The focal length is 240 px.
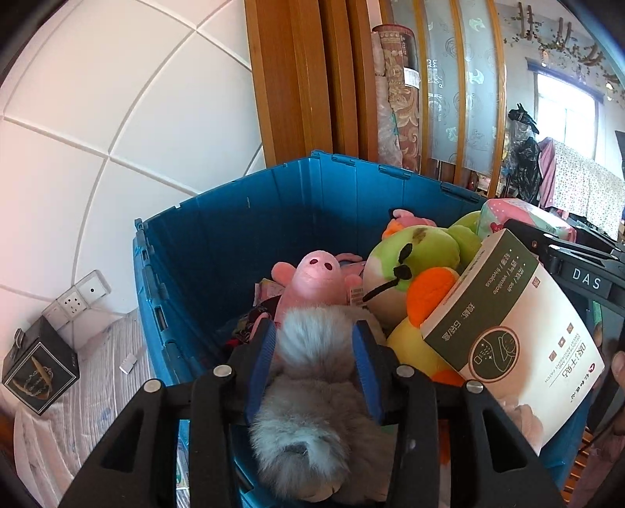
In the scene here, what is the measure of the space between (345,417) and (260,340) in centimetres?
5.7

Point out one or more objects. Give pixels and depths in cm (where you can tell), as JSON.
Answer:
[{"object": "pink pig plush", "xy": [318, 279], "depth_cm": 19.9}, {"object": "grey furry plush toy", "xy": [308, 398], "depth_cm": 10.3}, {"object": "black box", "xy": [39, 371]}, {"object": "wall socket", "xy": [74, 301]}, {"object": "open blue plastic crate", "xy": [234, 218], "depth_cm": 42.3}]

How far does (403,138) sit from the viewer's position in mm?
895

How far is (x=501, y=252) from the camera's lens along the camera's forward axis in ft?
0.295

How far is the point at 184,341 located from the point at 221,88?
0.653m

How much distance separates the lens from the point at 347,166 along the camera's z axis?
414 millimetres

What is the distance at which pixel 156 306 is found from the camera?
15.3cm

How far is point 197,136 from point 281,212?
13.14 inches

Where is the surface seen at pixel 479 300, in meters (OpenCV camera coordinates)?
(0.082, 0.018, 0.095)

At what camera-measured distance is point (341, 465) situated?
0.246 feet

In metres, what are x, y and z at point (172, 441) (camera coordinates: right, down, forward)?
(-0.044, 0.057, 0.051)

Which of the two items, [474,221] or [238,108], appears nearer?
[474,221]

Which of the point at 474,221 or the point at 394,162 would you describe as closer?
the point at 474,221

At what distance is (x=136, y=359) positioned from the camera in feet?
1.380

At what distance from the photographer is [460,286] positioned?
0.350ft

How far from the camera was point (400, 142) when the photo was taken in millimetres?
901

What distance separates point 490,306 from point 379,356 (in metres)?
0.062

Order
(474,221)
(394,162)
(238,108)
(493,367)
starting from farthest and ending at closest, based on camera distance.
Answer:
1. (394,162)
2. (238,108)
3. (474,221)
4. (493,367)
